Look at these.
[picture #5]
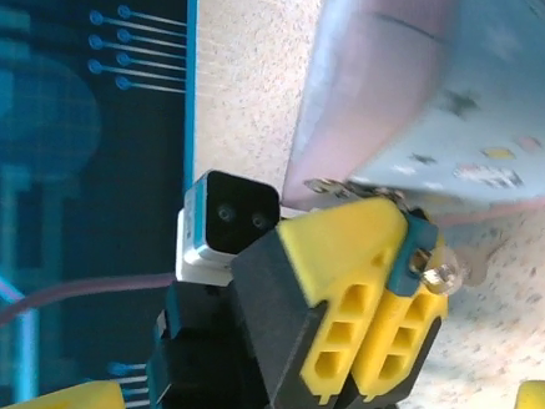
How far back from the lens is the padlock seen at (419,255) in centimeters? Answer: 14.5
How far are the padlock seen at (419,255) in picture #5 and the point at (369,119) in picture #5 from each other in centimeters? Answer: 5.8
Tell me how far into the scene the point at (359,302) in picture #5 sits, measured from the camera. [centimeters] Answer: 14.9
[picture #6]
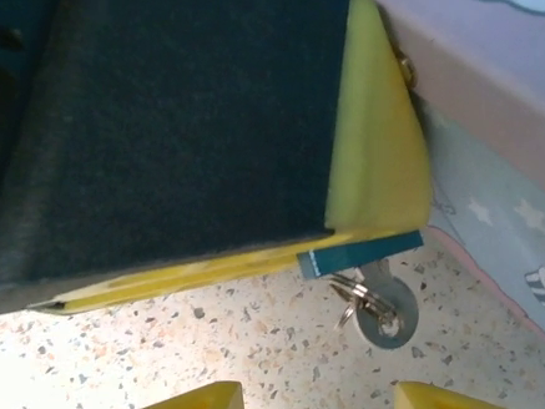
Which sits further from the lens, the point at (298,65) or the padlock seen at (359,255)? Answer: padlock seen at (359,255)
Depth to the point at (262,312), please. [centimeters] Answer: 15.8
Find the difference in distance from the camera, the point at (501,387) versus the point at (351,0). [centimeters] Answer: 7.9
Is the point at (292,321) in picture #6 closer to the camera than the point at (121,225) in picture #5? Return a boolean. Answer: true
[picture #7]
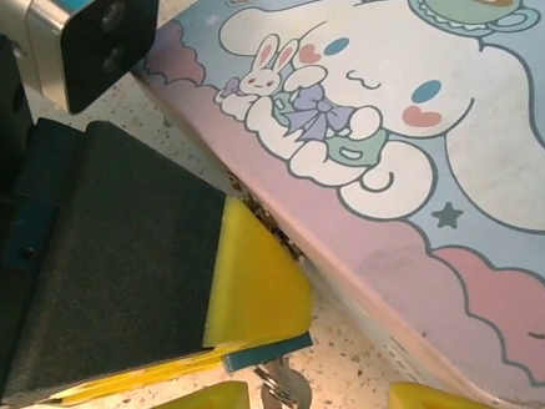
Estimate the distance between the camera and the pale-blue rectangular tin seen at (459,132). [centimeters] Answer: 10.9
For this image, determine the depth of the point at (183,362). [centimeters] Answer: 10.7
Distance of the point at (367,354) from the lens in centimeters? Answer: 19.1
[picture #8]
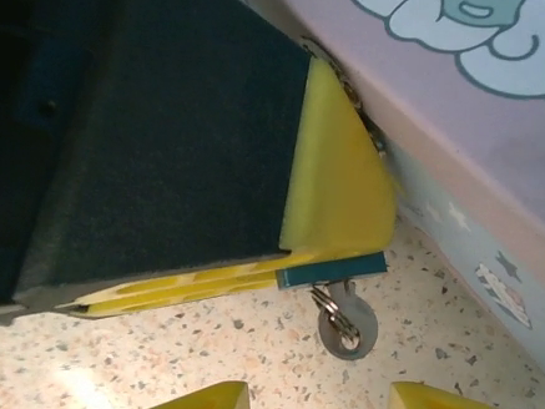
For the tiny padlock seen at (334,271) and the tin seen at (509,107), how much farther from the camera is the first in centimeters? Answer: 2.5
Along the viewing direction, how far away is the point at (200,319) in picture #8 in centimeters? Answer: 18.0
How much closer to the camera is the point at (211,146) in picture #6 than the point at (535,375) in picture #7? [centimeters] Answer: 2.1
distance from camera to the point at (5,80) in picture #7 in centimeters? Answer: 10.1
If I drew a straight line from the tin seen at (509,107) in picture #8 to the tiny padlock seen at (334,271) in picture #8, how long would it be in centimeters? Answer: 4.5
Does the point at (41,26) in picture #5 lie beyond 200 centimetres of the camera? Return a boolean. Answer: false
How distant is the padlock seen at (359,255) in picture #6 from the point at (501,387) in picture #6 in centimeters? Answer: 9.7
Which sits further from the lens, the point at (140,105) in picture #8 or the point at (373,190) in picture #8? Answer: point at (373,190) in picture #8
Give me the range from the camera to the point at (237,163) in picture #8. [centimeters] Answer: 7.4
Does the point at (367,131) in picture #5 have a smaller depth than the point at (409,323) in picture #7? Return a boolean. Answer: false
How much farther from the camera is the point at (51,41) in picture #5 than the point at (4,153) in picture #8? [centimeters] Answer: 65.0
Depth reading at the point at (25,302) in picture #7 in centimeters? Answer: 9.8
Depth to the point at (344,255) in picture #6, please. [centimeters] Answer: 8.2
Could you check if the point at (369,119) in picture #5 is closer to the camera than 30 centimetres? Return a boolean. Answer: true
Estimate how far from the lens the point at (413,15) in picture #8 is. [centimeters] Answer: 8.8
